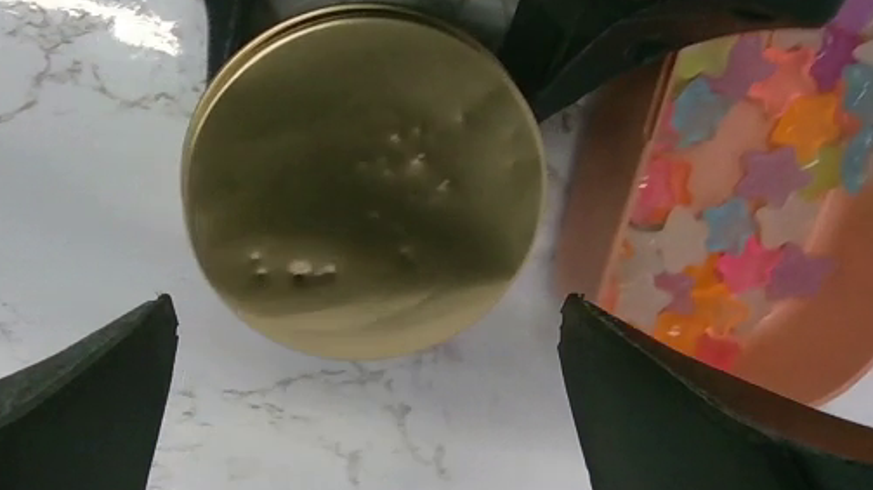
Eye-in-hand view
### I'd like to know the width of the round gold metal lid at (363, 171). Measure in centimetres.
8

